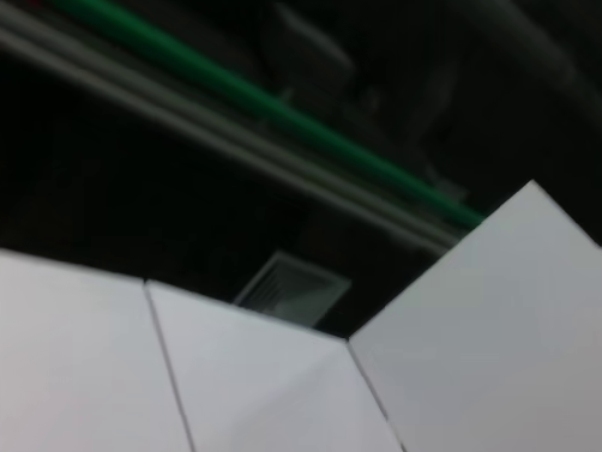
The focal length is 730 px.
[request] Does the green pipe near (199, 66) lie farther from the camera than point (463, 77)?
A) Yes
B) No
[reply] B
[request] In terms of distance from the camera, does the pale grey rail near (163, 114) exceed the louvred vent grille near (283, 285)?
A) Yes
B) No
[reply] B
[request] Find which of point (305, 318) and point (303, 194) lies farther from the camera.
A) point (305, 318)
B) point (303, 194)
[reply] A
[request] Let me know the depth of point (77, 53).
A) 0.98 m
B) 7.93 m
C) 3.94 m
D) 1.96 m
[reply] D
[request] i need the depth for point (303, 17)
A) 2.63 m
B) 1.72 m
[reply] A
[request] Looking at this photo, what's the depth of point (203, 344)?
A) 0.56 m
B) 1.45 m
C) 2.34 m
D) 0.90 m
[reply] D
